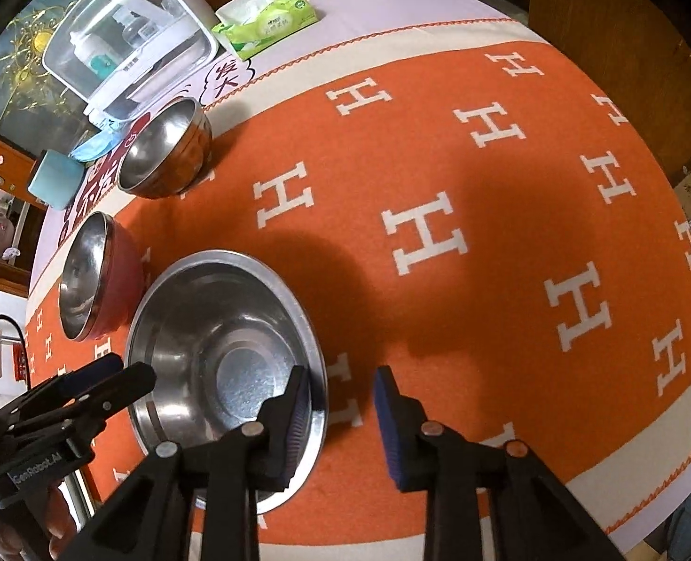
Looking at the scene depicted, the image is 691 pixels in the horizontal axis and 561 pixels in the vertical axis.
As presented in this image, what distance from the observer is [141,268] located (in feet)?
0.71

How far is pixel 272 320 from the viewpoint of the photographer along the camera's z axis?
166 mm

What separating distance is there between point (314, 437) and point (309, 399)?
0.02 meters

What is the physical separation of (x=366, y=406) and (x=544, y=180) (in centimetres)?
19.3

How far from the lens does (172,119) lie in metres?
0.22

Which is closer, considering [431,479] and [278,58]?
[431,479]

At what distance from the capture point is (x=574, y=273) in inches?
5.48

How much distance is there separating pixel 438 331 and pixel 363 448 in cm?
8.2

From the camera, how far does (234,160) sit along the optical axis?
9.29 inches

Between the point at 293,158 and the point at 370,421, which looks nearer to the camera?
the point at 370,421

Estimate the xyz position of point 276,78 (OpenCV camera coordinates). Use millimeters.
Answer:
(-76, -232, 262)

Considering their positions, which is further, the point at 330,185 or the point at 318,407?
the point at 330,185

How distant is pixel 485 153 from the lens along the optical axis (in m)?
0.17

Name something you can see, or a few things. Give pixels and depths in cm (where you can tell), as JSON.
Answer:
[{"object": "green tissue pack", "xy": [269, 20]}, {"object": "teal box", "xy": [55, 179]}, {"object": "clear lidded box", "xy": [128, 46]}, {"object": "steel plate-like dish", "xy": [227, 365], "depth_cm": 17.8}, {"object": "smaller steel bowl", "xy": [166, 149]}, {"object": "orange H-pattern cloth", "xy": [433, 163], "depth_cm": 18.3}]

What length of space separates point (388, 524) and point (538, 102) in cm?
34.4

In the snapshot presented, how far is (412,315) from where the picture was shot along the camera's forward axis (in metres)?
0.16

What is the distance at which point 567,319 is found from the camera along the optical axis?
0.13 m

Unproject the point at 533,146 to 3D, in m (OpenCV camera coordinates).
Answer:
(0.142, -0.104, 0.166)
